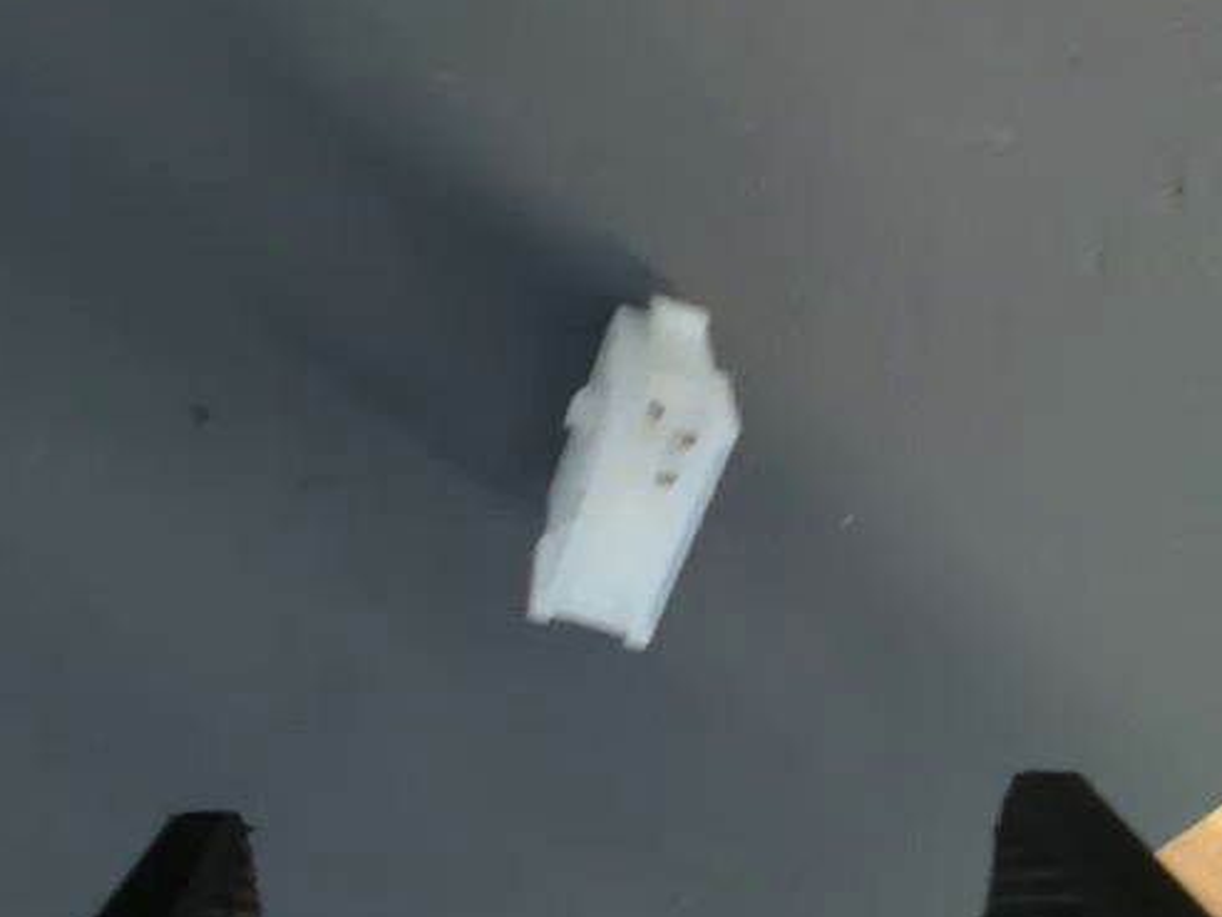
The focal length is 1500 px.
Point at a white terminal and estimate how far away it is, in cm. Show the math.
Pixel: (654, 421)
Edge pixels: (570, 619), (701, 308)
Span in the image = √((701 - 570)² + (619 - 308)²) = 337 px
Real span ≈ 3.4 cm
Depth = focal length · real span / span in the image = 1500 · 3.4 / 337 = 15.1 cm
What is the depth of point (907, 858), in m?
0.187
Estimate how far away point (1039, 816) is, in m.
0.104
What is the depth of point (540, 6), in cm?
14.0
